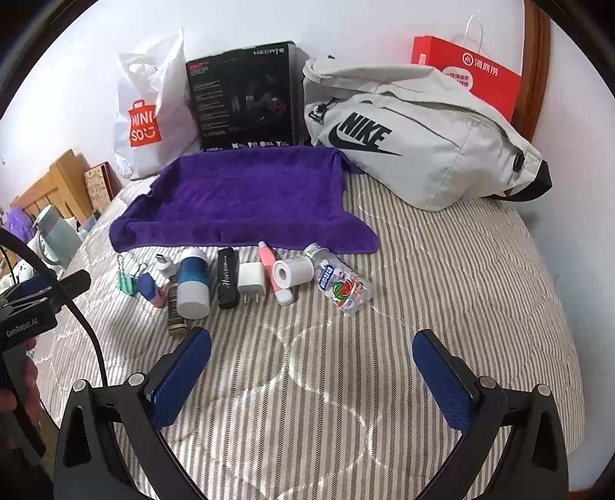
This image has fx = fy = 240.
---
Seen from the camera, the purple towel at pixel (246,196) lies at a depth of 35.1 centimetres.
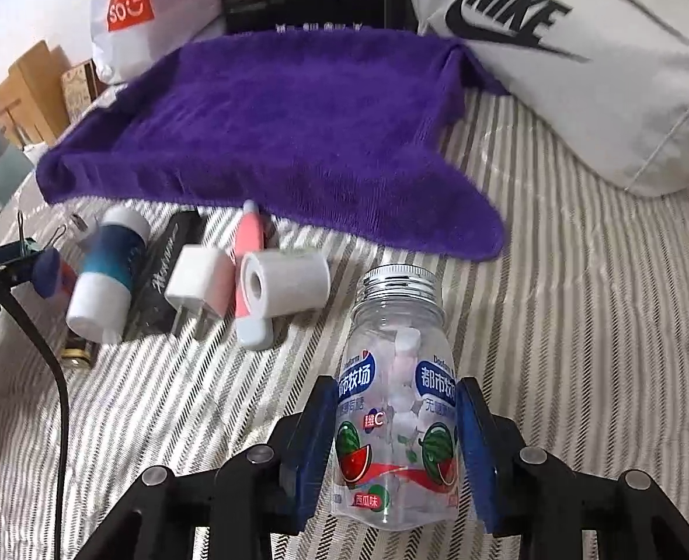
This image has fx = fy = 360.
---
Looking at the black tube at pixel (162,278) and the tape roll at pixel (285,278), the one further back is the black tube.
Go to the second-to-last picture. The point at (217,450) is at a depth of 14.5 centimetres.
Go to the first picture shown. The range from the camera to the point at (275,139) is 43.9 centimetres.
